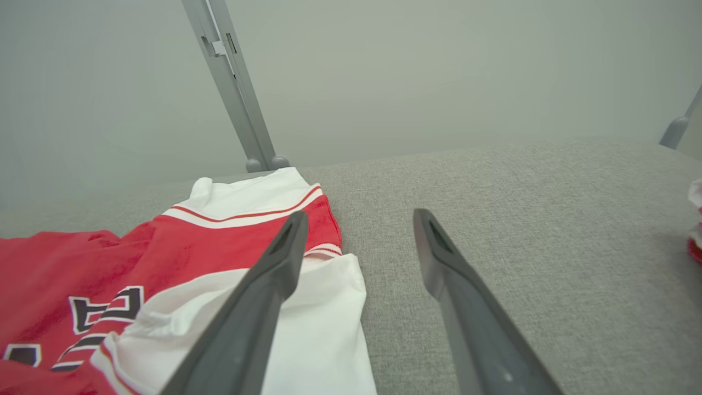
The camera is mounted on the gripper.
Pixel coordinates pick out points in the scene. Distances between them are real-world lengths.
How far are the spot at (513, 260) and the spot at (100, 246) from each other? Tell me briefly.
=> Around 12.3 inches.
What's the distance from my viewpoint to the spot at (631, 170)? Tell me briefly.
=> 10.1 inches or so.
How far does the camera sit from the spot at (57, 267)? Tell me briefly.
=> 7.6 inches from the camera.
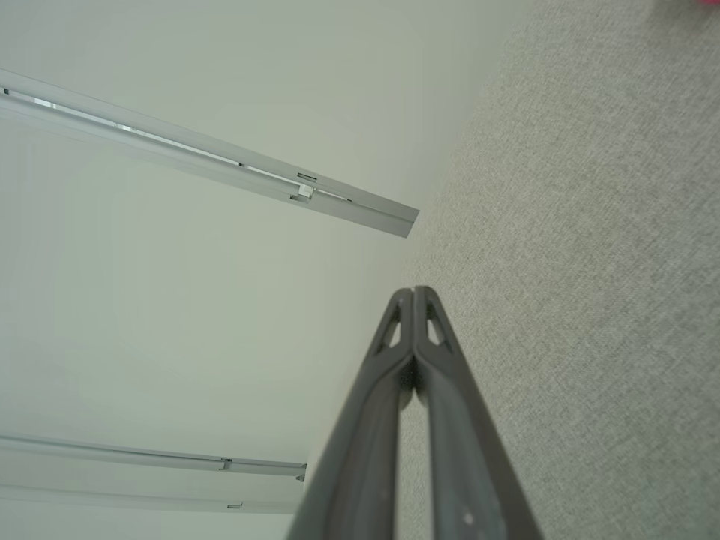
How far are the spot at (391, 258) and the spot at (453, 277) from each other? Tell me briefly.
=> Around 20.2 inches.
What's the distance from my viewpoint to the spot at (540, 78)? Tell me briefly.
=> 9.8 inches or so.
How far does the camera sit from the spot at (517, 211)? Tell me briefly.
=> 9.1 inches from the camera.
